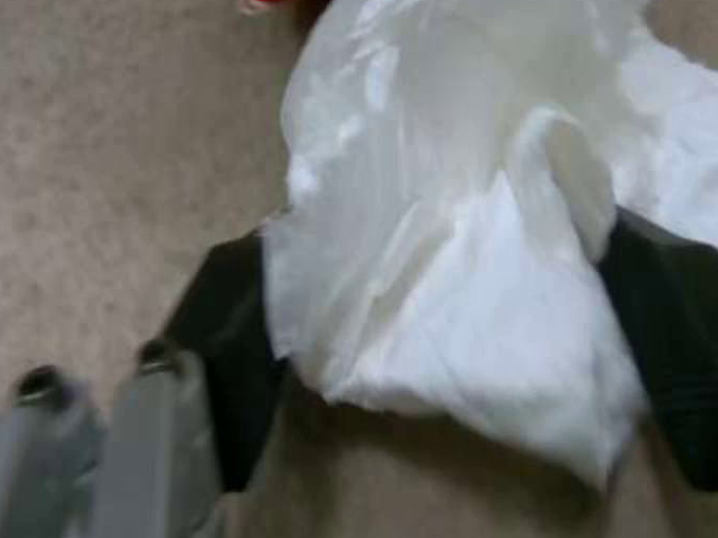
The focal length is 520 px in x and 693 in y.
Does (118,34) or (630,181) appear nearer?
(630,181)

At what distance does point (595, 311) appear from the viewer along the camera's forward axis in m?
0.102

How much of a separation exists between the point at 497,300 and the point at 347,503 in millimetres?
45

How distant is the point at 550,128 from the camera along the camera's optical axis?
0.355ft

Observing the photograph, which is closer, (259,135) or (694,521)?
(694,521)

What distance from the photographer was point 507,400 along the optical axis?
0.095 m

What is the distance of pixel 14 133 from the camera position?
15.7 centimetres

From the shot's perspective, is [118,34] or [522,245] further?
[118,34]

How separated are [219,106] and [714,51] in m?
0.147

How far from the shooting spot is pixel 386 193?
0.108 metres

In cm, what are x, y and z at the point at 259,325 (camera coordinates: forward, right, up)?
(9.8, -1.8, -0.8)

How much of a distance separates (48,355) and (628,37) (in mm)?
150

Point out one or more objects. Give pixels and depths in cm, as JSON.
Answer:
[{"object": "white tissue", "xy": [504, 214], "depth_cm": 10.7}]

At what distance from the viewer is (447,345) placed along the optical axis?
9.9 centimetres

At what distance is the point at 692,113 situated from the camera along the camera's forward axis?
4.53 inches

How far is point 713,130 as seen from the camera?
113 mm

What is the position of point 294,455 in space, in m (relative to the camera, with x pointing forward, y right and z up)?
(0.117, -0.014, -0.031)

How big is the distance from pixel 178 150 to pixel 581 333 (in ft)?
0.364
